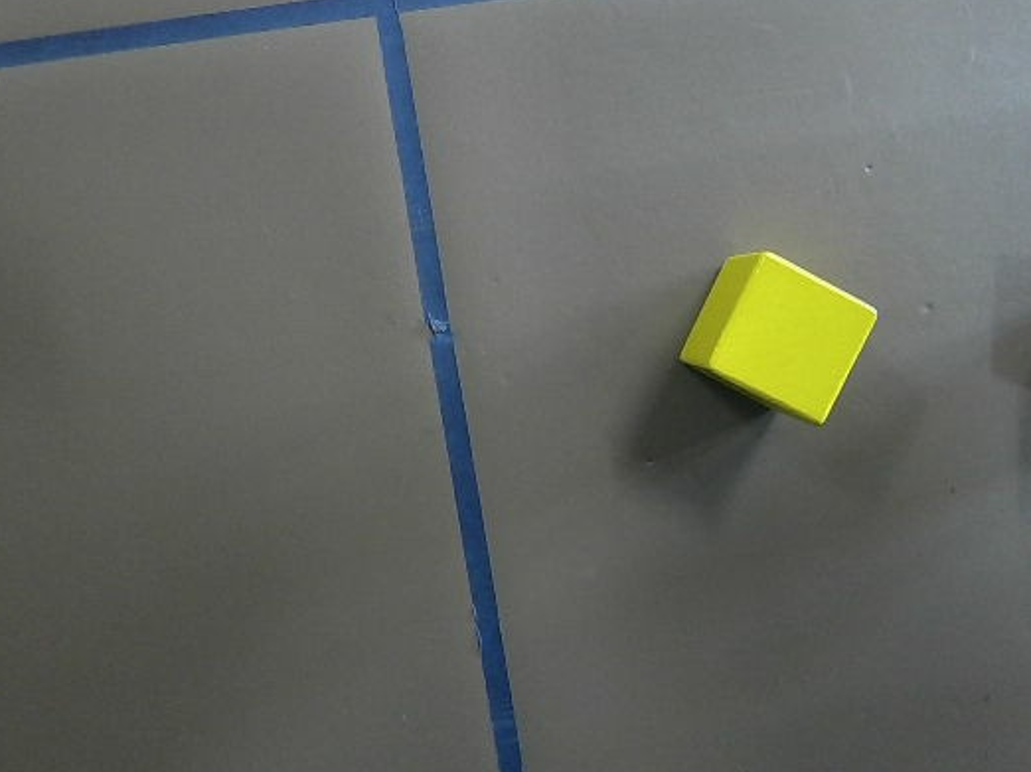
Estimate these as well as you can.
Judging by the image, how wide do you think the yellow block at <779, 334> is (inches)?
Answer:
about 2.4in
